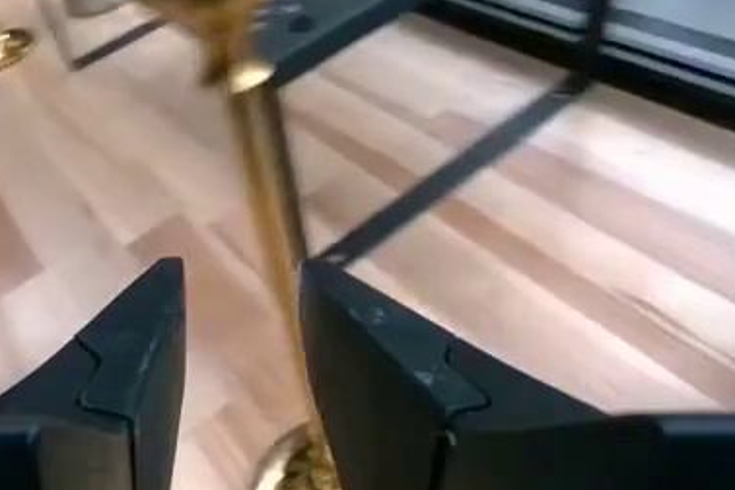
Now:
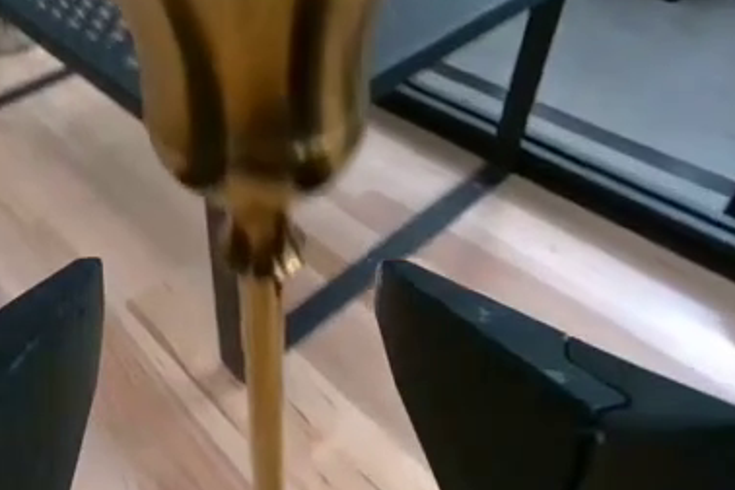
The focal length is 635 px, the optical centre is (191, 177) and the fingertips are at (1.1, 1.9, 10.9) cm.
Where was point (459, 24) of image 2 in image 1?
out of view
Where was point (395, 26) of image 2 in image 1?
out of view
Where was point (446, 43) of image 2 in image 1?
out of view
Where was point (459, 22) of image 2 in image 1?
out of view
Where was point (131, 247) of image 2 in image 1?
[212, 176]
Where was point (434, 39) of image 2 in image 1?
out of view
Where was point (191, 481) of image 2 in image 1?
[269, 370]
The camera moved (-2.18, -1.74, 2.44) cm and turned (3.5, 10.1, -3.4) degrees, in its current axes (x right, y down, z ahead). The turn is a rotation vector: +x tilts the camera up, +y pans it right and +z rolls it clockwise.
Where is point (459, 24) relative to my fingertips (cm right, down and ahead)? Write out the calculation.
Match in image 1: out of view, so can't triangulate
Estimated depth ≈ 25.0 cm
Right of the camera = (x − centre x) × depth ÷ focal length = (459 − 191) × 25.0 ÷ 635 = 10.6 cm
Down from the camera = (y − centre y) × depth ÷ focal length = (24 − 177) × 25.0 ÷ 635 = -6.0 cm
Offset = (right, down, depth) − fingertips = (10.6, -6.0, 25.0) − (1.1, 1.9, 10.9) = (9.5, -7.9, 14.1) cm
Between the fingers? no
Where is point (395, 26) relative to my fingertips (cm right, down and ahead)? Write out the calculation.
Match in image 1: out of view, so can't triangulate
Estimated depth ≈ 25.1 cm
Right of the camera = (x − centre x) × depth ÷ focal length = (395 − 191) × 25.1 ÷ 635 = 8.1 cm
Down from the camera = (y − centre y) × depth ÷ focal length = (26 − 177) × 25.1 ÷ 635 = -6.0 cm
Offset = (right, down, depth) − fingertips = (8.1, -6.0, 25.1) − (1.1, 1.9, 10.9) = (7.0, -7.9, 14.2) cm
Between the fingers? no
